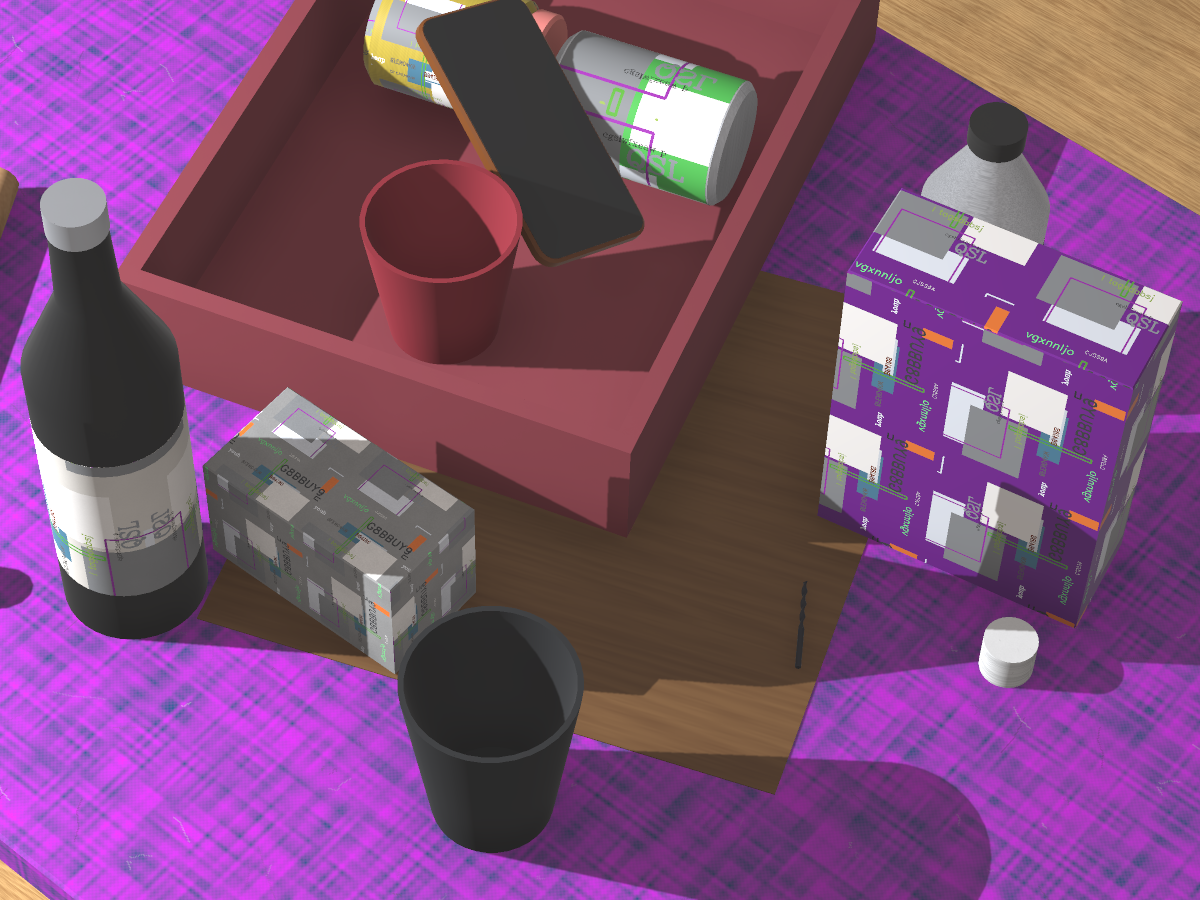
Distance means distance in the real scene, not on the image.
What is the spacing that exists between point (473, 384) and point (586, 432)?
0.219 ft

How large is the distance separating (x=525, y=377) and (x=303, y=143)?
8.55 inches

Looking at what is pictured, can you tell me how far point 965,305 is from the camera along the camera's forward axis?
5.177 feet

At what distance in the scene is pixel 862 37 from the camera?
192.5cm

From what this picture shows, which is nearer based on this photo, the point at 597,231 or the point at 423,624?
the point at 423,624

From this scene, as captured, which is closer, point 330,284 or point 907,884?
point 907,884

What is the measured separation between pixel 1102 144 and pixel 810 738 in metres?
1.433

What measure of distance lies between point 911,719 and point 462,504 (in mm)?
257

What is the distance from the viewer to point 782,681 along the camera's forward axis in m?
1.690

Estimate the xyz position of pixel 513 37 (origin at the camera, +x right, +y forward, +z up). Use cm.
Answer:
(-4.9, 183.4, 23.2)

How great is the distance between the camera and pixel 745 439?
1.784 meters

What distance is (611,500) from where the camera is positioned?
1.722 meters

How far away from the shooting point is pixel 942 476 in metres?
1.673

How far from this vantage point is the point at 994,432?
1.625 m

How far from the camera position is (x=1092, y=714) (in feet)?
5.518

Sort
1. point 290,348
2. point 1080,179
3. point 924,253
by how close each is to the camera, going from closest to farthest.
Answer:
1. point 924,253
2. point 290,348
3. point 1080,179

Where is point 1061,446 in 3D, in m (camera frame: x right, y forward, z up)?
(0.228, 1.607, 0.002)
